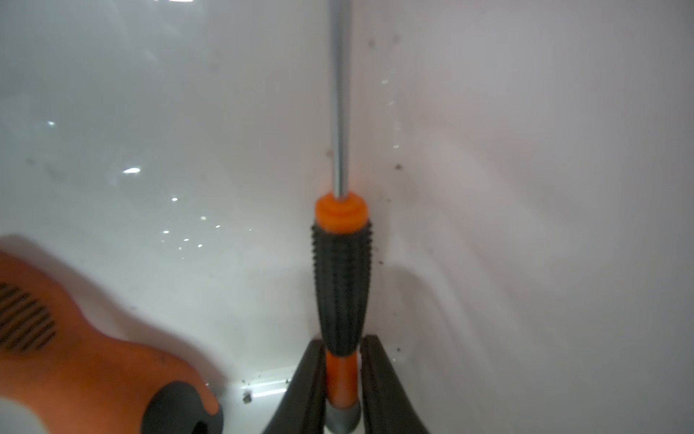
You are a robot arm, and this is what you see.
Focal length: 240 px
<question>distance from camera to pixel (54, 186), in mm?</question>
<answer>64</answer>
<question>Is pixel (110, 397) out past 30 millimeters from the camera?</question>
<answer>yes</answer>
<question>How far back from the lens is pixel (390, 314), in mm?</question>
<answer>105</answer>
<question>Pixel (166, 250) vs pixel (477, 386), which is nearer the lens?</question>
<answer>pixel (166, 250)</answer>
